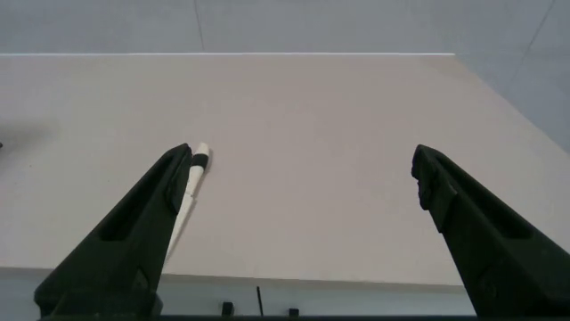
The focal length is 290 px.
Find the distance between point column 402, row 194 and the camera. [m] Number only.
0.344
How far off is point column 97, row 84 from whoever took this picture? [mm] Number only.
566
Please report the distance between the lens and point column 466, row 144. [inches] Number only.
16.1
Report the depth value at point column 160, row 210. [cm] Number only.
9.1
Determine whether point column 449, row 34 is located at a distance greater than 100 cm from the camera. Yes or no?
No
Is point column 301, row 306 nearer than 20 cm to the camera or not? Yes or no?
No
